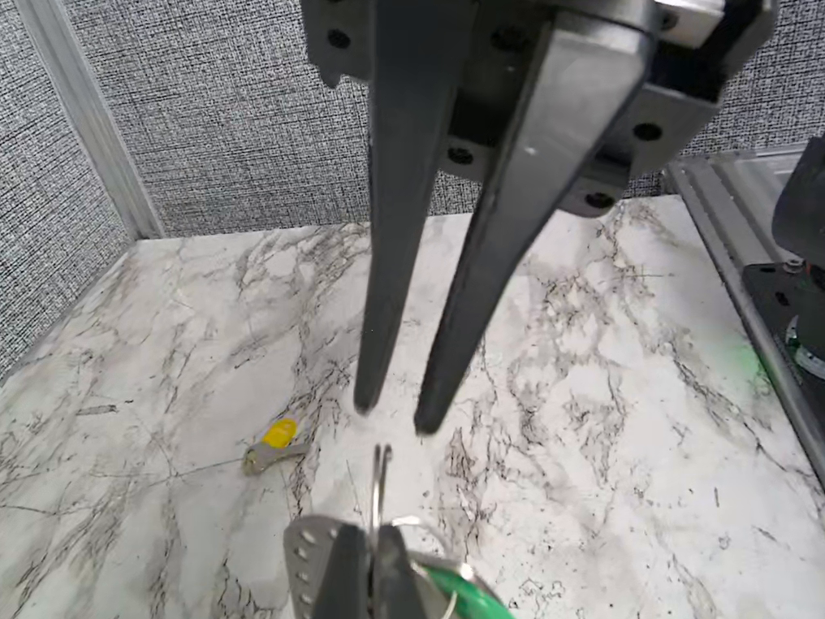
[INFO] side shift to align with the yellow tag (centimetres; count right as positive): -6.0
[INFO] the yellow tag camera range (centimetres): 43.8
